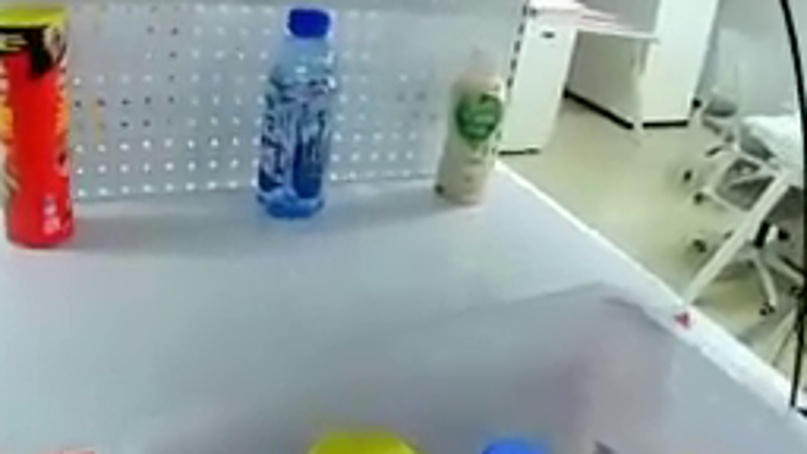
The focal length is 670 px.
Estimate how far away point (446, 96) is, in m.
0.815
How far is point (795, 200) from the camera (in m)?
2.190
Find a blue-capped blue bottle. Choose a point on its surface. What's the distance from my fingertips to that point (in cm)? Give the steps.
Where the fingertips would meet: pixel (348, 414), depth ≈ 12.4 cm
Blue-capped blue bottle: pixel (301, 70), depth ≈ 62.6 cm
Ahead = object depth − fingertip depth = 62.6 − 12.4 = 50.2 cm
Right of the fingertips ≈ -5.4 cm
Down from the fingertips ≈ -13.3 cm
Straight-line distance = √(ahead² + right² + down²) = √(50.2² + (-5.4)² + (-13.3)²) = 52.2 cm
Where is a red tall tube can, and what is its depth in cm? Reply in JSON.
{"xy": [29, 36], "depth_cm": 47.8}
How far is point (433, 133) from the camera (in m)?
0.826
